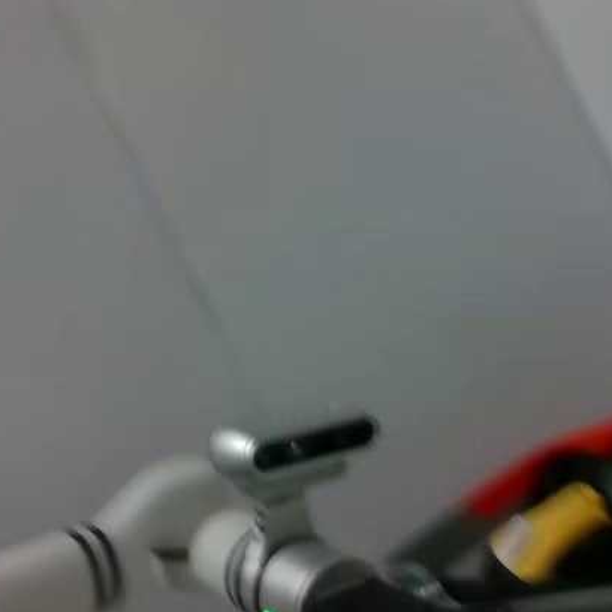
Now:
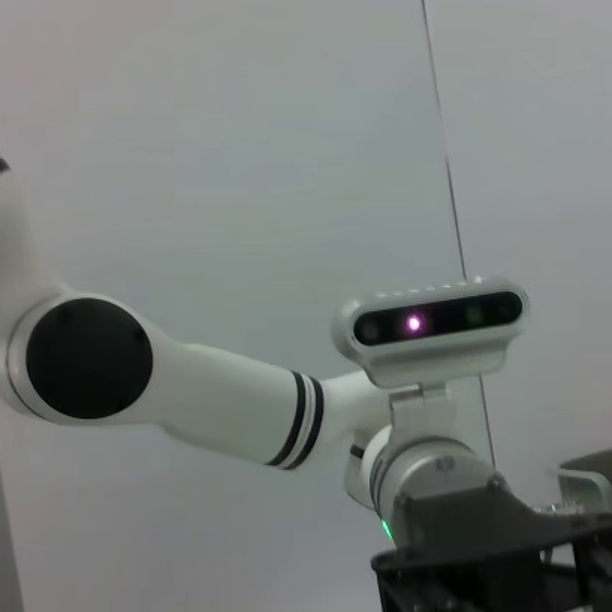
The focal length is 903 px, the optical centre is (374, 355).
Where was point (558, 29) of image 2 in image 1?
[268, 170]
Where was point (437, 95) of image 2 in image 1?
[179, 258]
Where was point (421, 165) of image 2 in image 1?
[185, 324]
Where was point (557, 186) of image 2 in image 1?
[314, 304]
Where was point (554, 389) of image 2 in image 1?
[372, 483]
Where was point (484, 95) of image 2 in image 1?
[221, 245]
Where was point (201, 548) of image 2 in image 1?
out of view
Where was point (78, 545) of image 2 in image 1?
out of view
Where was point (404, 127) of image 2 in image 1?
[159, 296]
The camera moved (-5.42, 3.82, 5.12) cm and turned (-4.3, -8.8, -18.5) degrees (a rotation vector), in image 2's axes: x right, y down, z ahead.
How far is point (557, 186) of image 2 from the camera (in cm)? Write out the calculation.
In image 1: (314, 304)
Lens distortion: small
Without the rotation = (314, 304) rotated by (4.3, 8.8, 18.5) degrees = (481, 242)
Parallax in x = 481 - 557 = -76 px
Pixels from centre = 481 - 374 = 107 px
Depth = (focal length × move right - pixels from centre × move ahead) / parallax = (903 × (-5.42) - 107 × 5.12) / (-76) = (-4894.26 - 547.84) / (-76) = -5442.1 / (-76) = 71.6 cm
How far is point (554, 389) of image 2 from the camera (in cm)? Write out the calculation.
In image 1: (372, 483)
Lens distortion: small
Without the rotation = (372, 483) rotated by (4.3, 8.8, 18.5) degrees = (479, 431)
Parallax in x = 479 - 554 = -75 px
Pixels from centre = 479 - 374 = 105 px
Depth = (focal length × move right - pixels from centre × move ahead) / parallax = (903 × (-5.42) - 105 × 5.12) / (-75) = (-4894.26 - 537.6) / (-75) = -5431.86 / (-75) = 72.4 cm
